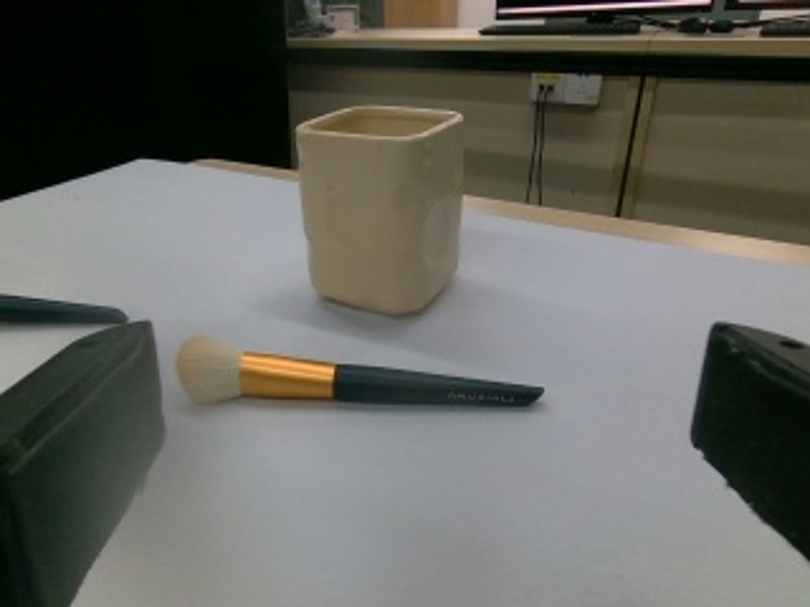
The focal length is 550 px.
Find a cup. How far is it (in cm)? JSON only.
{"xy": [378, 150], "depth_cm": 28.3}
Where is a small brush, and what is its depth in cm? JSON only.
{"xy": [221, 373], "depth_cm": 26.1}
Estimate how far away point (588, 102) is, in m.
1.36
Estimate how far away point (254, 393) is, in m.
0.27
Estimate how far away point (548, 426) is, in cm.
24.8
